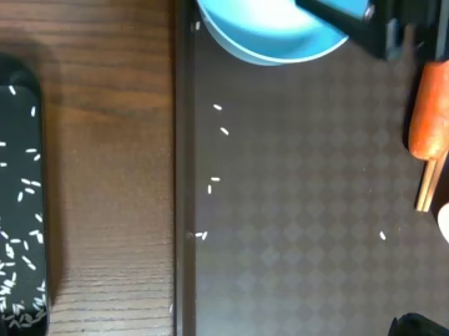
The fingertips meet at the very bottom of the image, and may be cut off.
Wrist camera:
Input: Gripper needs to go left or right to reach the carrot near [433, 122]?
Output: Right.
Input: How far does the small light blue dish near [270, 34] sit to either side of the jaws?
Output: Right 4.8cm.
Input: how much further does the gripper need to advance to be level with the small light blue dish near [270, 34]
Output: 24.0cm.
